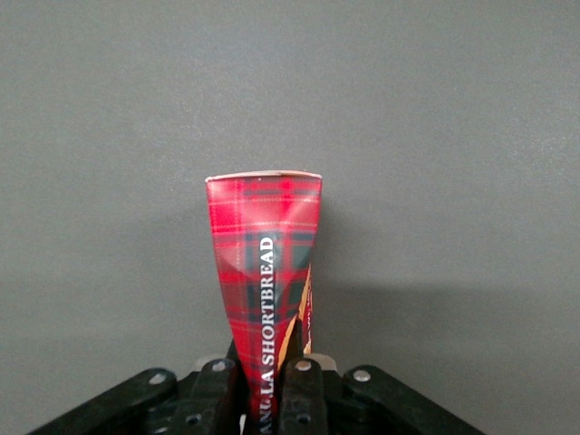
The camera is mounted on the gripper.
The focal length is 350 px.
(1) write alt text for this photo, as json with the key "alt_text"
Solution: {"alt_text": "a red tartan shortbread packet between black gripper fingers against a plain grey background"}
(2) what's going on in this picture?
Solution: a black gripper is holding a red plaid shortbread package in front of a plain grey surface.
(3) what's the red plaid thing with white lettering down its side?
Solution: a package of shortbread
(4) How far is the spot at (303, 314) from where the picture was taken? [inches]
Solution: 5.9 inches or so.
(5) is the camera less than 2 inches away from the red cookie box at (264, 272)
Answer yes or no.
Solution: no
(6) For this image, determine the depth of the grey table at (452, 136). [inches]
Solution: The camera is 8.7 inches from the grey table at (452, 136).
